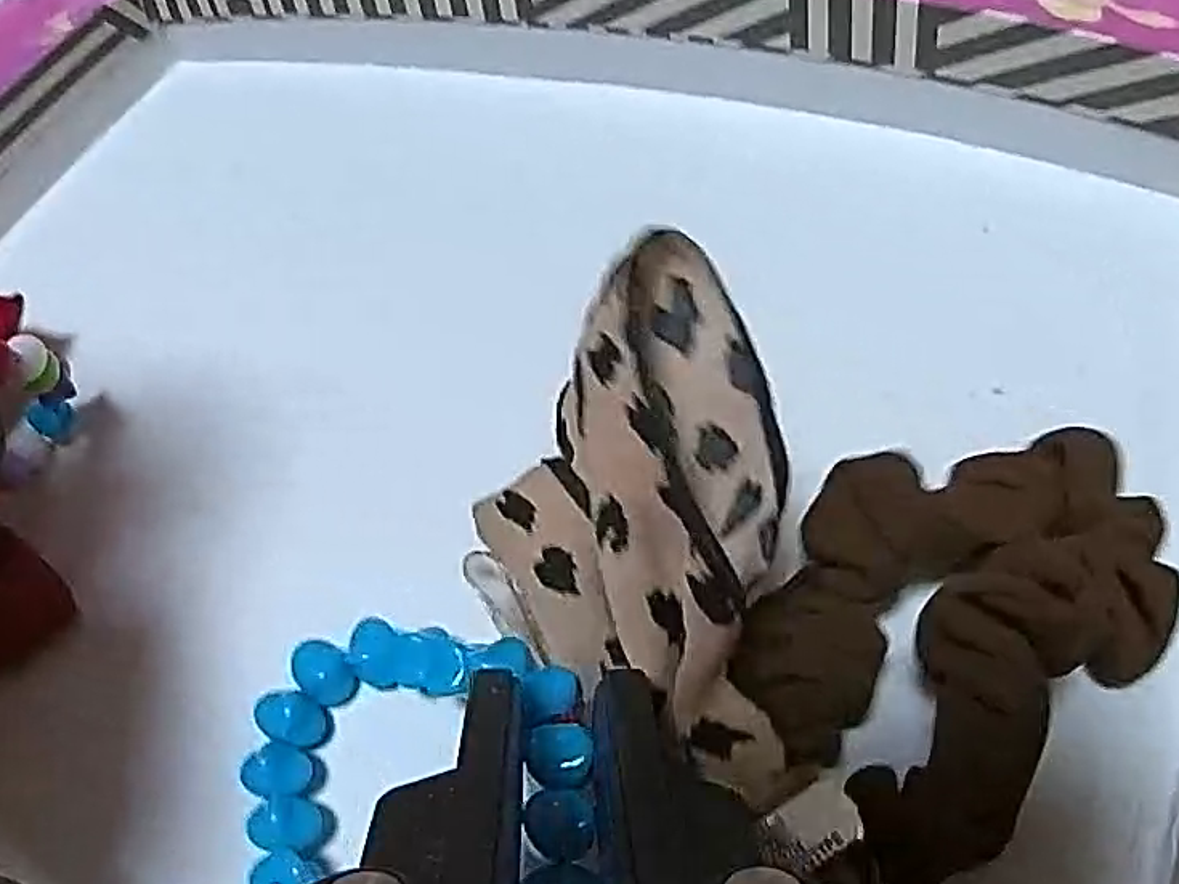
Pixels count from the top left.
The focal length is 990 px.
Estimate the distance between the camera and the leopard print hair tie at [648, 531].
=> 11.9 centimeters
